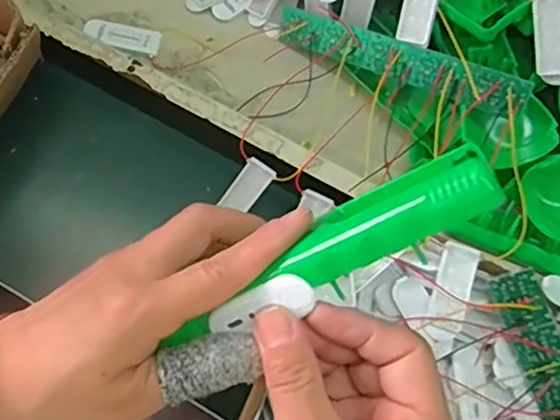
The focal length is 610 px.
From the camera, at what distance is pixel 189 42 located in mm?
441

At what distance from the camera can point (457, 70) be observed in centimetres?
38.2

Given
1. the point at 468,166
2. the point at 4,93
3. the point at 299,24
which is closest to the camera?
the point at 468,166

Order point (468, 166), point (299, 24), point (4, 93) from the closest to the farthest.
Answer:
point (468, 166) < point (4, 93) < point (299, 24)

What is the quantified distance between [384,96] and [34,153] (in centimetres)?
25.2

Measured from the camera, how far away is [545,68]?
1.268 ft

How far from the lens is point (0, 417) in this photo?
232mm

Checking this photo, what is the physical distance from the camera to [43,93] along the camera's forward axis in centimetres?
43.6

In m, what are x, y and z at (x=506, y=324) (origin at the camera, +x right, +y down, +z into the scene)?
(0.129, 0.065, 0.385)

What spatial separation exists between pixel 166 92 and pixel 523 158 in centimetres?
22.5

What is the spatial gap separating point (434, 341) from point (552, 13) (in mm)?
203

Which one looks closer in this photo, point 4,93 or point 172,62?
point 4,93

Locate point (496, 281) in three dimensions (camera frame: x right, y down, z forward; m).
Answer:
(0.124, 0.041, 0.384)

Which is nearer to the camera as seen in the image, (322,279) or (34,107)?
(322,279)

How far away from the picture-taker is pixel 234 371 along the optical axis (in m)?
0.247

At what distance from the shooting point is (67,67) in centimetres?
44.5

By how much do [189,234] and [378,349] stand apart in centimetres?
8.8

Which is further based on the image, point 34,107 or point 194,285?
point 34,107

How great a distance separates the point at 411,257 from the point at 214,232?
0.554 feet

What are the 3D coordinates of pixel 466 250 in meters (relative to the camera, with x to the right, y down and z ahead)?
(0.110, 0.023, 0.393)

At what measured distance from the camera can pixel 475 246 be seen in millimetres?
394

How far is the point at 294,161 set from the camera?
1.340 feet

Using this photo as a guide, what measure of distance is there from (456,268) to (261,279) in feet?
0.590
